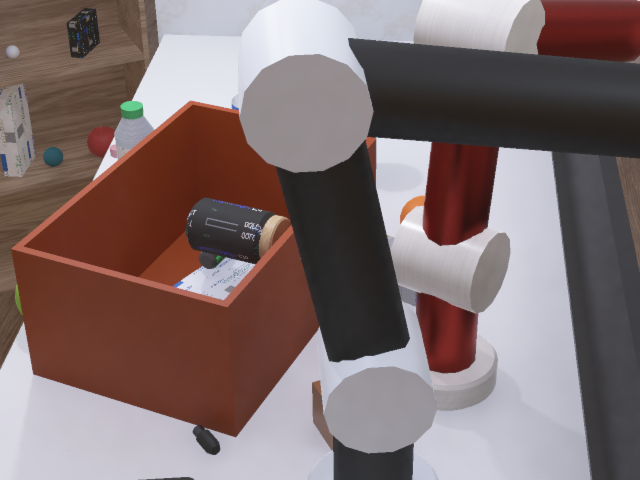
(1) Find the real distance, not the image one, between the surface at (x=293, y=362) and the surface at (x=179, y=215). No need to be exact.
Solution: 1 ft.
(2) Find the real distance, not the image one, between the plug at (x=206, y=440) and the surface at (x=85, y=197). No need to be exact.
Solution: 1 ft.
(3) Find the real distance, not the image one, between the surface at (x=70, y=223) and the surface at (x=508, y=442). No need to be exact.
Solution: 2 ft.
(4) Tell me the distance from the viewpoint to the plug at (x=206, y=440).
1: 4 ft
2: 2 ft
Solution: 1
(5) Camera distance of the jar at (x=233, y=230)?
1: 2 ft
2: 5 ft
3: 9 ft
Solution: 2
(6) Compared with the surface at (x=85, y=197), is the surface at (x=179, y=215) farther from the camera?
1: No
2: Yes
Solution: 2
